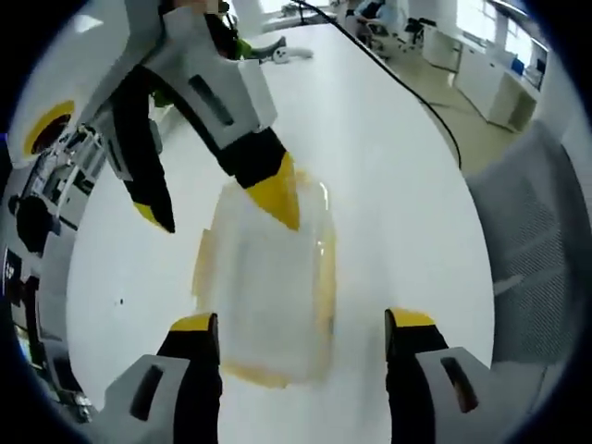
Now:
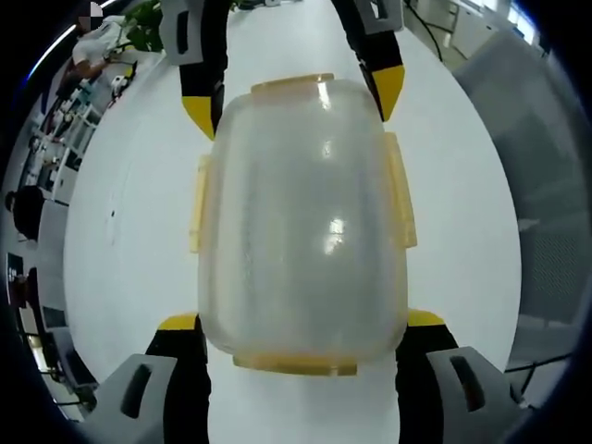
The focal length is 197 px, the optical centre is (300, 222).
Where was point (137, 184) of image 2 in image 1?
[143, 287]
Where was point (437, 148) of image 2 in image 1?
[426, 308]
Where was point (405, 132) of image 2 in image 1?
[398, 296]
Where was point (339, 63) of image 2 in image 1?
[345, 187]
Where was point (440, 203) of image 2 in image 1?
hidden
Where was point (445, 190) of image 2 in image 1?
hidden
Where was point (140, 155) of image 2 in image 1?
[143, 254]
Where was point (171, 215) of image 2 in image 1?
hidden
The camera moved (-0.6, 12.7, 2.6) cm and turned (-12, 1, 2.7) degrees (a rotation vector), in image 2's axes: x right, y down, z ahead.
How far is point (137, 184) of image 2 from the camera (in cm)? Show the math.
In image 1: (143, 287)
Lens distortion: too large to triangulate
Depth by eye ≈ 21.9 cm
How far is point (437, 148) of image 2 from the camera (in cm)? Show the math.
In image 1: (426, 308)
Lens distortion: too large to triangulate
Depth by eye ≈ 15.8 cm
